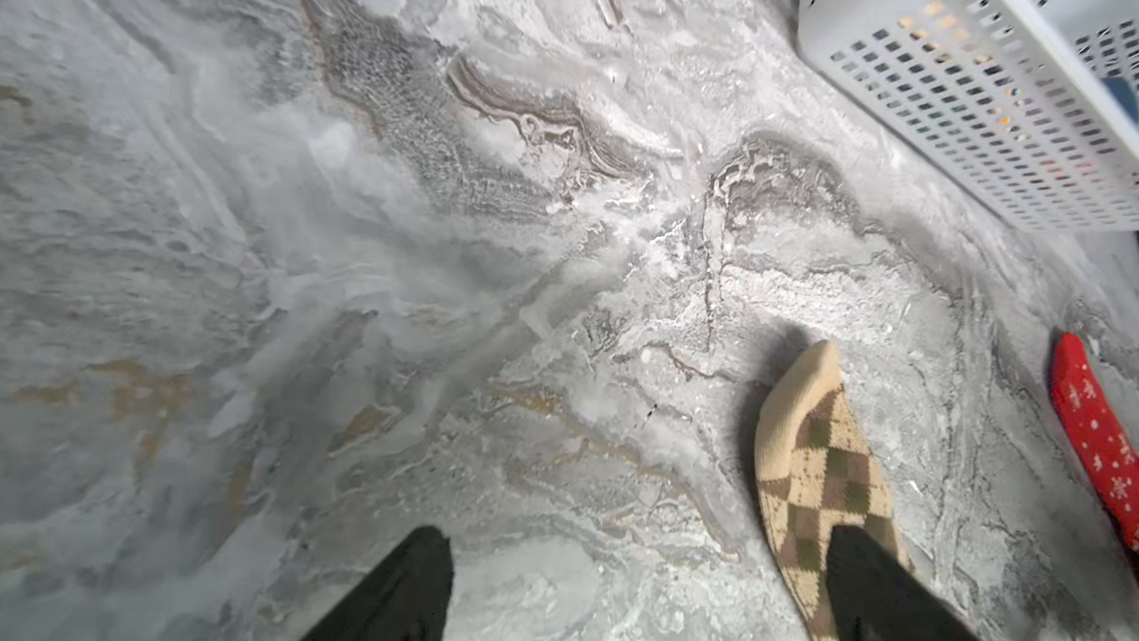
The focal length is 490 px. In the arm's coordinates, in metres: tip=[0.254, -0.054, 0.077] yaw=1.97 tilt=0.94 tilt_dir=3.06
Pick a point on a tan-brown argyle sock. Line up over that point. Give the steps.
Tan-brown argyle sock: at (823, 487)
Spot straight below the gripper: (522, 522)
Gap right in the picture ≈ 0.130 m
Gap up in the picture ≈ 0.007 m
Picture right, in the arm's axes = (cos(yaw), sin(yaw)) = (cos(1.97), sin(1.97)) = (-0.389, 0.921)
Picture up, in the arm's axes = (-sin(yaw), cos(yaw)) = (-0.921, -0.389)
Move = gap right × picture right + gap up × picture up = 0.130 × (-0.389, 0.921) + 0.007 × (-0.921, -0.389) = (-0.057, 0.117) m
Target = tip + move = (0.254, -0.054) + (-0.057, 0.117) = (0.197, 0.063) m
Distance to move = √((-0.057)² + 0.117²) = 0.130 m
Lined up before moving (within 0.02 m)? 0.130 ≥ 0.02, so no
